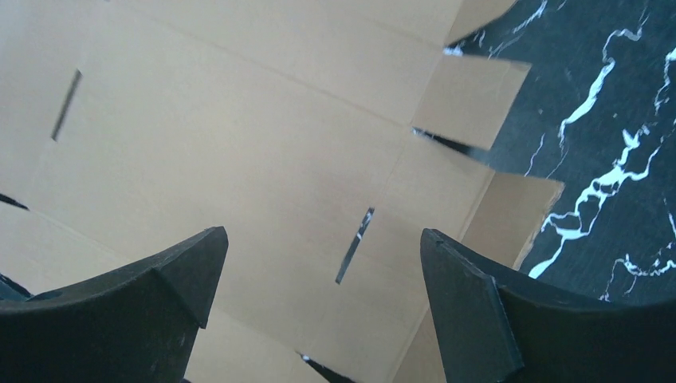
1. Using the brown cardboard paper box at x=247, y=107 as the anchor, which vertical direction in the image is the slit at x=369, y=211? Choose up or down.
A) down
B) up
A
2. Is the brown cardboard paper box at x=247, y=107 placed to the right of the hand?
A) No
B) Yes
A
3. In the photo, is the slit at x=369, y=211 right or left of the brown cardboard paper box at x=247, y=107?
A) right
B) left
A
